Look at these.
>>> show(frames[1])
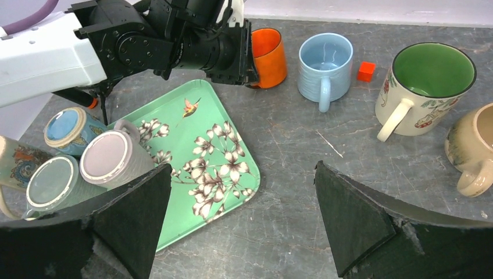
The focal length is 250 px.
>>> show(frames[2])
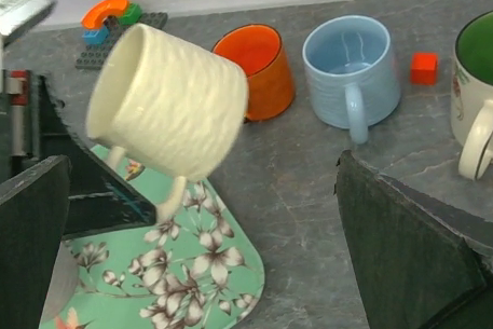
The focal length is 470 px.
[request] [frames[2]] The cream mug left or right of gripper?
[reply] left
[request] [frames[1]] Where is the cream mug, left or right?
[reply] right
